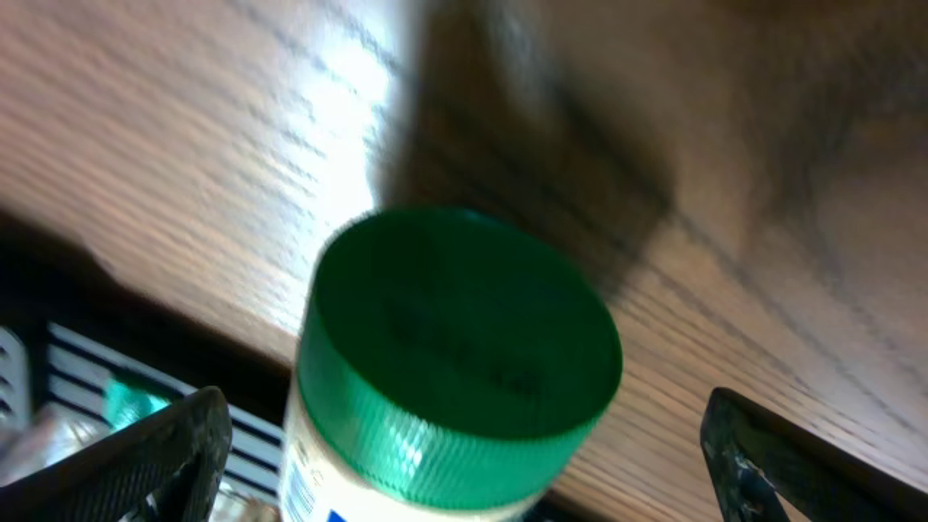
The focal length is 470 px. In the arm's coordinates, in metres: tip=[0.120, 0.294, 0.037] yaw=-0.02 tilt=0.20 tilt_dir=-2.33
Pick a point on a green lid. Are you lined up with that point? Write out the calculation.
Green lid: pixel (458, 364)
Going straight down, the gripper lands at: (458, 431)
Error right in the image ≈ 0.000 m
Error up in the image ≈ 0.019 m
Image right, in the arm's axes = (cos(yaw), sin(yaw)) = (cos(-0.02), sin(-0.02)) = (1.000, -0.020)
Image up, in the arm's axes = (-sin(yaw), cos(yaw)) = (0.020, 1.000)
Move = error right · image right + error up · image up = 0.000 · (1.000, -0.020) + 0.019 · (0.020, 1.000) = (0.000, 0.019) m
New position = tip + move = (0.120, 0.294) + (0.000, 0.019) = (0.120, 0.313) m
Length of the move = √(0.000² + 0.019²) = 0.019 m
Lined up (within 0.02 m)? 0.019 < 0.02, so yes
